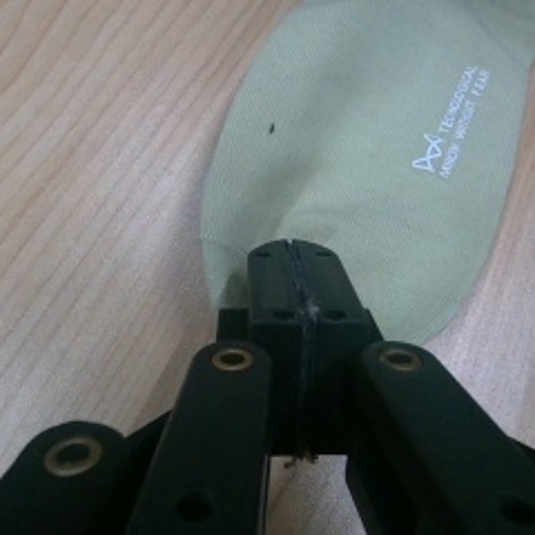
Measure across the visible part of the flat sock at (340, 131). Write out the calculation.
Real size ≈ 7.5 cm
Endpoints: (238, 93), (505, 193)
Size in the image = √((505 − 238)² + (193 − 93)²) = 285 px
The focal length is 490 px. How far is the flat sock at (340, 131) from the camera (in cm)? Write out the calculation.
Distance = focal length × real size / size in the image = 490 × 7.5 / 285 = 12.9 cm
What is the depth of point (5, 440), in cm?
9.9
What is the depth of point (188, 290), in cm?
11.4
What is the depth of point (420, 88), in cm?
13.5
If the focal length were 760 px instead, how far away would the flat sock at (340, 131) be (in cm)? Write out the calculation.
Distance = focal length × real size / size in the image = 760 × 7.5 / 285 = 20.0 cm
